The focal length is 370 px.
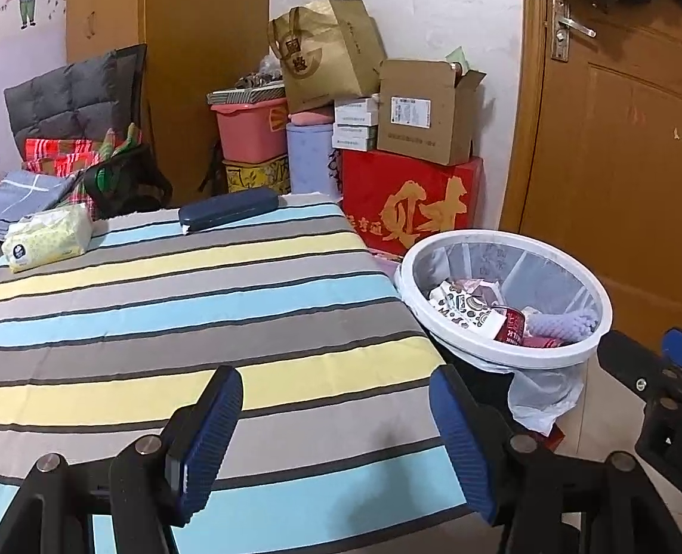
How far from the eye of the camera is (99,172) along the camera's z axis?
642 millimetres

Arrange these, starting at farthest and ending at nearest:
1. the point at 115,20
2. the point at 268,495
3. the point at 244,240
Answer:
the point at 115,20
the point at 244,240
the point at 268,495

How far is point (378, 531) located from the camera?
0.518ft

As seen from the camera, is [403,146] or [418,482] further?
[403,146]

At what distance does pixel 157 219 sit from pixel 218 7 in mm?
940

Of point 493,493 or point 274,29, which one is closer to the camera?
point 493,493

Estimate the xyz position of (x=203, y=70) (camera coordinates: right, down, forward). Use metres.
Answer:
(-0.451, -0.678, 1.006)

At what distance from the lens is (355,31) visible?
0.838 m

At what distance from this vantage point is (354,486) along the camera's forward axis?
18.2cm

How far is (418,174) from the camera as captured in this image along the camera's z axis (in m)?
0.952

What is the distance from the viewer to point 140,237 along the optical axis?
452 millimetres

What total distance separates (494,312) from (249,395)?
24.3cm

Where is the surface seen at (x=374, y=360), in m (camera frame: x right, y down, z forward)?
(0.025, 0.063, 0.271)

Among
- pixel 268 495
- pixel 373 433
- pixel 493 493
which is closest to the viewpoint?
pixel 493 493

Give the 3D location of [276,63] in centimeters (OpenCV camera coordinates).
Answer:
(-23.3, -77.4, 115.3)

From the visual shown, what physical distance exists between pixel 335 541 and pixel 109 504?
136mm

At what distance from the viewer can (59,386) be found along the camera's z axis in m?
0.224

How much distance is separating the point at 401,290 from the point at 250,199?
0.271 metres

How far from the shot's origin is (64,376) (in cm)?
23.4

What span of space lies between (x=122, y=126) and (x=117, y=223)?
464mm

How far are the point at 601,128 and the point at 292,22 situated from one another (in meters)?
0.876

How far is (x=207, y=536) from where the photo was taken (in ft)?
0.488

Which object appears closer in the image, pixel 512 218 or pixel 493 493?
pixel 493 493
